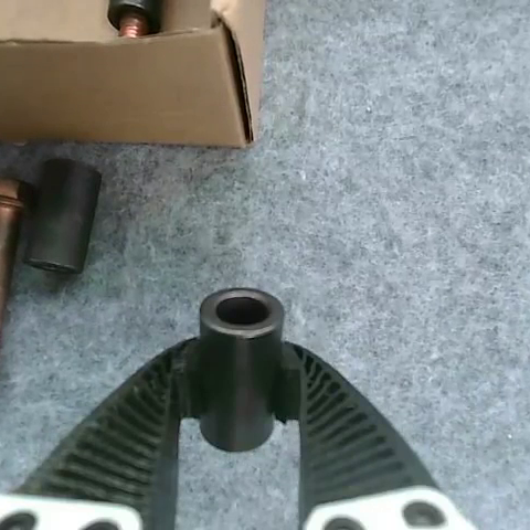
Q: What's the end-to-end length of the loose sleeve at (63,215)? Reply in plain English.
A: Lengthwise, the loose sleeve at (63,215) comes in at around 39 mm.
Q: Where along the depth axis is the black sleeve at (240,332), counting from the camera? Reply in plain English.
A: In camera coordinates, the black sleeve at (240,332) has a depth of 106 mm.
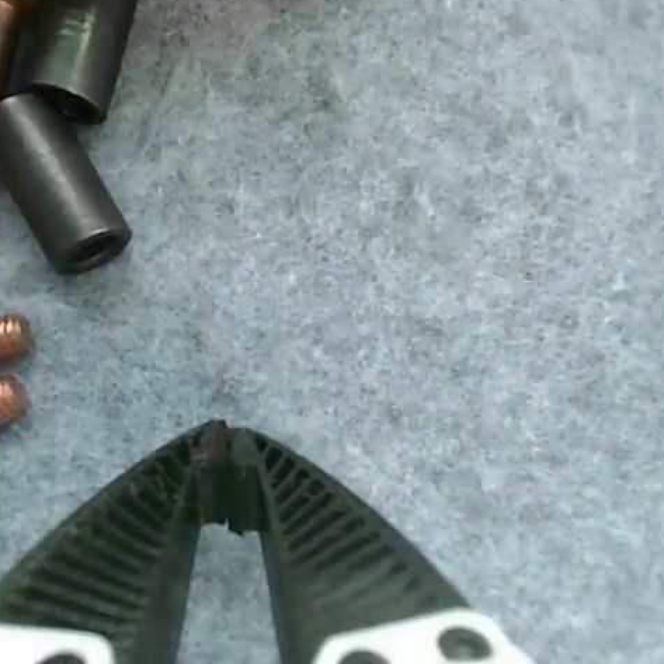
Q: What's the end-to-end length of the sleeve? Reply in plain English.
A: Lengthwise, the sleeve comes in at around 40 mm.
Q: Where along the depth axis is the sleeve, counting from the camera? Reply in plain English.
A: In camera coordinates, the sleeve has a depth of 133 mm.
